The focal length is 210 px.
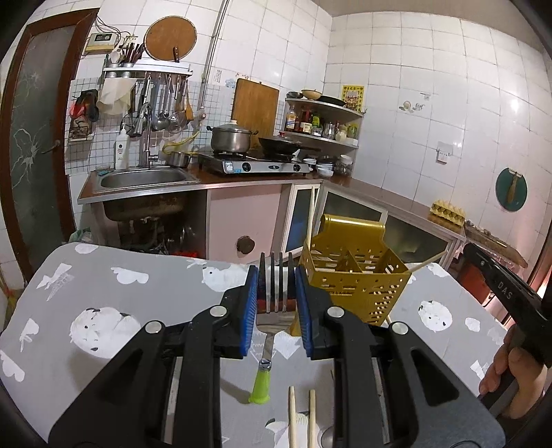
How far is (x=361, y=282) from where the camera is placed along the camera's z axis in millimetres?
242

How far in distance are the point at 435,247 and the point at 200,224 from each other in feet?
4.533

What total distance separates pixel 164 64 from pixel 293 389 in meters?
1.554

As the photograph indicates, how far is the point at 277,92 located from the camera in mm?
1614

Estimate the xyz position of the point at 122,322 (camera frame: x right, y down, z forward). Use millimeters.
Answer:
(-218, 146, 219)

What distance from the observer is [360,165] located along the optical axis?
6.136 ft

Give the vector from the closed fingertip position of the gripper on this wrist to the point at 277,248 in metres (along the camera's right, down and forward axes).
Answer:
(0.012, 0.174, 1.423)

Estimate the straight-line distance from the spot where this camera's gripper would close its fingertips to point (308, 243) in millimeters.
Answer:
164

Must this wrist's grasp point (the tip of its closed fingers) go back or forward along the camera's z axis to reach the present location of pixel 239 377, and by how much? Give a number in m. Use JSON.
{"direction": "forward", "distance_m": 0.070}

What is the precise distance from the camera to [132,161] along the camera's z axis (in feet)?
3.574

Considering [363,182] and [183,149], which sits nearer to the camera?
[183,149]

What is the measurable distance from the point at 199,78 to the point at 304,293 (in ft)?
5.127

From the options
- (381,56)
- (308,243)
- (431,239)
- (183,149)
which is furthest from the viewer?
(381,56)

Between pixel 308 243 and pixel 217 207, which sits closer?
pixel 308 243

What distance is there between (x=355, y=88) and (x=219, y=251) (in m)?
1.922

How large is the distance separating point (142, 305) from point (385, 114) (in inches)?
81.89

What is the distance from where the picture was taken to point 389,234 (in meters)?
1.263

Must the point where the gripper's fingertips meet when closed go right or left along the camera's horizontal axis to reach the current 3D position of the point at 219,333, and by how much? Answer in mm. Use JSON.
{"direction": "left", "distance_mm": 21}

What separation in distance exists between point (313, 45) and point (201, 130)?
5.022ft

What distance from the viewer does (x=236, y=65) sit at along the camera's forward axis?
128.8cm

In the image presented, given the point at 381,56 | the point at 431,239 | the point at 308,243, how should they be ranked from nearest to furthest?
the point at 308,243
the point at 431,239
the point at 381,56

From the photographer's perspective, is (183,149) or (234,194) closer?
(234,194)

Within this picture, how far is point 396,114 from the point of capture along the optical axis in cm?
150.4

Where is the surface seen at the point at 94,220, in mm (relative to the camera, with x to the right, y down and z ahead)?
(-767, 4, 661)

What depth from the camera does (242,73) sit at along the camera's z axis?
1349 mm

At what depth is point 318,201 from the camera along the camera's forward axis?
1606mm

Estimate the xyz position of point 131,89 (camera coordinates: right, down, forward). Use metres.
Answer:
(-0.804, -0.723, 0.813)
